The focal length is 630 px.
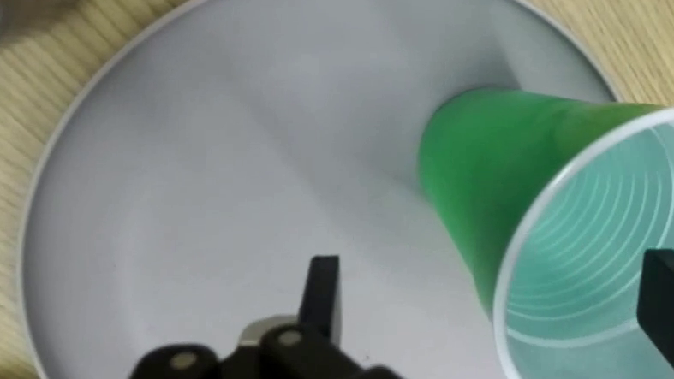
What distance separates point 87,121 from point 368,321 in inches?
5.67

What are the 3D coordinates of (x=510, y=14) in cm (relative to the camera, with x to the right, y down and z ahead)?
(6.8, -6.8, 24.6)

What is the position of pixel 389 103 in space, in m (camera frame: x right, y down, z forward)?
(0.021, -0.034, 0.253)

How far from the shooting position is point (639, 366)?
18.3cm

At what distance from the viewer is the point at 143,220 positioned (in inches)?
10.00

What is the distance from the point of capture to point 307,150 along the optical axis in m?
0.255

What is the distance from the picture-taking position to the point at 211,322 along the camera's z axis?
0.901 ft

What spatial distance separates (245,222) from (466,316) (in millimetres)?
114

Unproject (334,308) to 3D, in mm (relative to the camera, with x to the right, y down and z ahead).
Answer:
(0, 25, 133)

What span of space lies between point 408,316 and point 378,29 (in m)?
0.130

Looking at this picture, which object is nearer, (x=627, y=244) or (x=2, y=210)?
(x=627, y=244)

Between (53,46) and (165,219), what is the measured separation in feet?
0.243

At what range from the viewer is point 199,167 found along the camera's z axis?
0.251 metres

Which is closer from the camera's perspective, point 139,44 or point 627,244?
point 627,244

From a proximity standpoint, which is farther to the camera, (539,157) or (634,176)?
(634,176)

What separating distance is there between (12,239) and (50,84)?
0.217 feet

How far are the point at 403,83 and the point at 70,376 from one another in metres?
0.185

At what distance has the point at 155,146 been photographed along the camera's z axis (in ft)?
0.802

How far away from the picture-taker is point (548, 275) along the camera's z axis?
0.743ft

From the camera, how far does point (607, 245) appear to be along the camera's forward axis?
214 millimetres

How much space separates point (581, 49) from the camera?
250mm

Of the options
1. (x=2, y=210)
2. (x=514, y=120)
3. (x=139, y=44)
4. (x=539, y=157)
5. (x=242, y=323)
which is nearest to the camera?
(x=539, y=157)

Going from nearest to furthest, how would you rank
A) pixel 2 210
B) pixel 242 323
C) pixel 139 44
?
pixel 139 44 → pixel 2 210 → pixel 242 323
